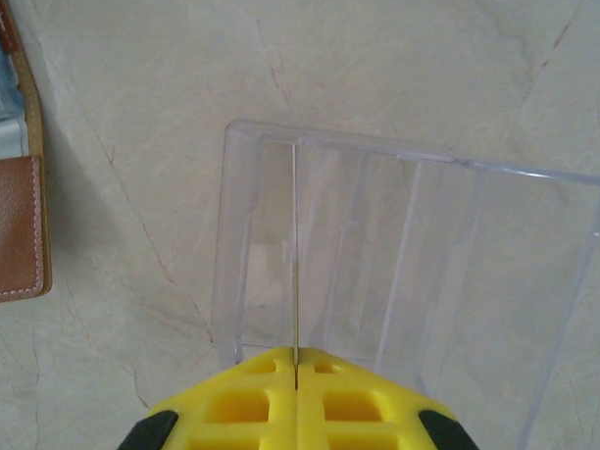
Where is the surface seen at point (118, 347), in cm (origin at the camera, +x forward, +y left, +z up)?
(19.0, 9.1, -6.2)

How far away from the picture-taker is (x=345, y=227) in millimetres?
173

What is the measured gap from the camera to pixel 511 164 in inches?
6.59

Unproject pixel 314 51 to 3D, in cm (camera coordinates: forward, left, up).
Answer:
(15.5, -0.6, 7.0)

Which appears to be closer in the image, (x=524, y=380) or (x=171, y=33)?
(x=171, y=33)

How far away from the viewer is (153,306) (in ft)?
0.605

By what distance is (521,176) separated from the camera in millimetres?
169

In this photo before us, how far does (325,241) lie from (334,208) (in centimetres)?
1.6

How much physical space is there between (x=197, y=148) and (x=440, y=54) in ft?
0.353

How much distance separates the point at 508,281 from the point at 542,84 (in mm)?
87

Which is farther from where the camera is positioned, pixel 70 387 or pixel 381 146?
pixel 70 387

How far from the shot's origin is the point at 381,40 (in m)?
0.154

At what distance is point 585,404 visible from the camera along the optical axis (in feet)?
0.653

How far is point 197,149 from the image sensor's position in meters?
0.165

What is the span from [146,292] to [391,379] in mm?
129

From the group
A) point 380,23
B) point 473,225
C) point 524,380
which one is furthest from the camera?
point 524,380

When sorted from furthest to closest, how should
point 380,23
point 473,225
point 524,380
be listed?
1. point 524,380
2. point 473,225
3. point 380,23

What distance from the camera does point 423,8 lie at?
15.1 centimetres

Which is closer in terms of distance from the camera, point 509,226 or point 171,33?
point 171,33

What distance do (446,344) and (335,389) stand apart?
0.139 meters

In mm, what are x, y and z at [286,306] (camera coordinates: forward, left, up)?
(184, 6, -39)

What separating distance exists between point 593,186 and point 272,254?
0.475 ft

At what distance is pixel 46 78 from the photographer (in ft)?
0.516
